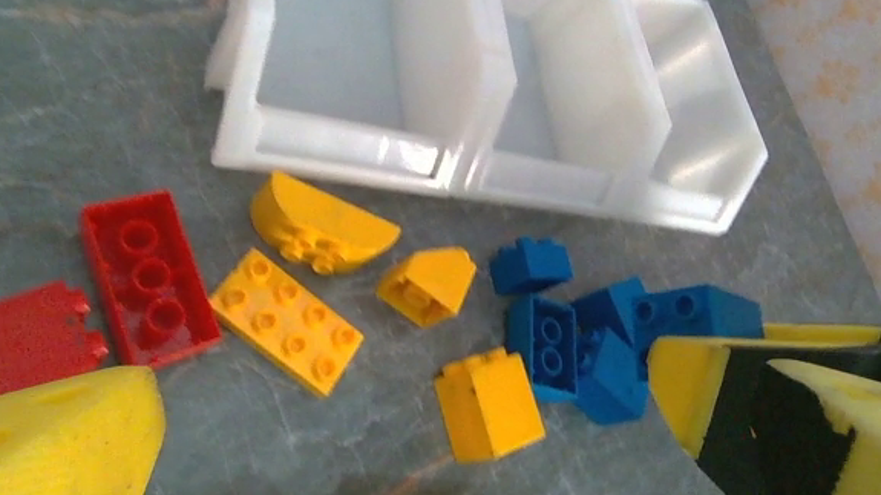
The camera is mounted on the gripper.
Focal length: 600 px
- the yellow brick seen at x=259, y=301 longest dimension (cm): 6.3
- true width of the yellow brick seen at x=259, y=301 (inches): 1.2
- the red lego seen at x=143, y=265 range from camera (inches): 8.8
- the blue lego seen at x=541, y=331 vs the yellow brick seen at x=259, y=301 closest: yellow brick
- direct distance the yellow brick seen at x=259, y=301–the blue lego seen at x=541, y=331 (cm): 14.5
